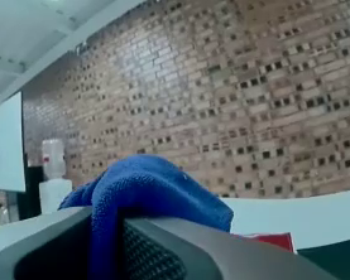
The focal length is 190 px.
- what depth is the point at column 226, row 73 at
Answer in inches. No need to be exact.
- 59 in.
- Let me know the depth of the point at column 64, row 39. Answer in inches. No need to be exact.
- Maybe 86 in.
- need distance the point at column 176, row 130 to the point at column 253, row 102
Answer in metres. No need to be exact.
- It comes to 0.63 m.
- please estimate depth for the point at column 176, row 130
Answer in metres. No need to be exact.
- It's 1.64 m away.
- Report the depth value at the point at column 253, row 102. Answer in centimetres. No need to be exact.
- Its depth is about 143 cm.
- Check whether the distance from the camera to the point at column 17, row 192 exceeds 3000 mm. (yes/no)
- No.
